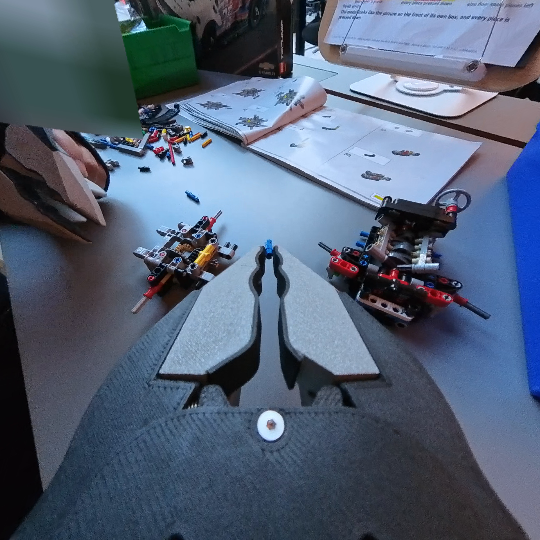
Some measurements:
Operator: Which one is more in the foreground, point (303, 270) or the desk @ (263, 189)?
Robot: Point (303, 270).
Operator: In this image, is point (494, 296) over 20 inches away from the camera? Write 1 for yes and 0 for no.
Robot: 0
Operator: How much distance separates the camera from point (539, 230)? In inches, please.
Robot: About 7.1 inches.
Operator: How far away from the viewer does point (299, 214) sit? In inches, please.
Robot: About 10.2 inches.
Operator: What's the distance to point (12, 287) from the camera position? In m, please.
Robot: About 0.225 metres.
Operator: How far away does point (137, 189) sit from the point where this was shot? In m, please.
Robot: About 0.309 metres.
